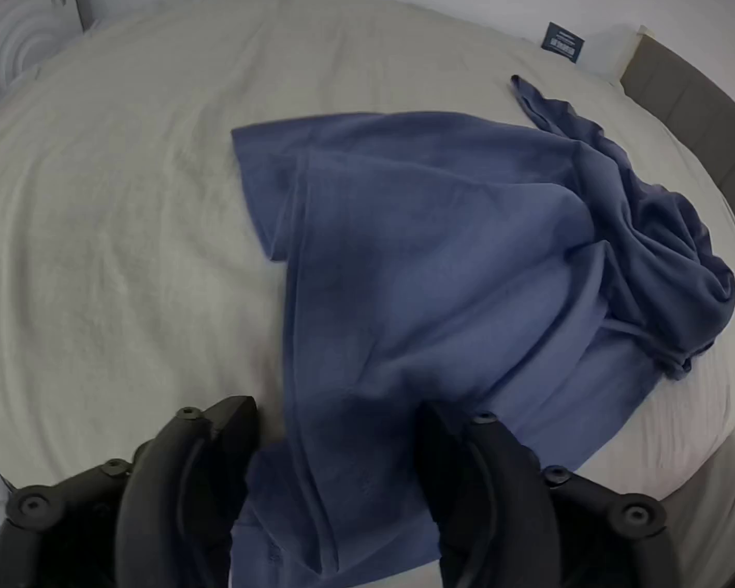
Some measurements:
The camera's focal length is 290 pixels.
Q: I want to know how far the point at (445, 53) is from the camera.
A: 0.324 m.
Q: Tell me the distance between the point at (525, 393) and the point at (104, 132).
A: 0.378 m.
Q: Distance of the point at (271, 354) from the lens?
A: 0.122 m.
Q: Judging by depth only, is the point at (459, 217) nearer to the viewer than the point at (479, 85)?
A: Yes.
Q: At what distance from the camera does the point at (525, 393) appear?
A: 0.147 m.
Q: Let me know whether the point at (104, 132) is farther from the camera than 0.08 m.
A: Yes.
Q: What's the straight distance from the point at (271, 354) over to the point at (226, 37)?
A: 0.429 m.
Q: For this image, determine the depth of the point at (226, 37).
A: 0.266 m.
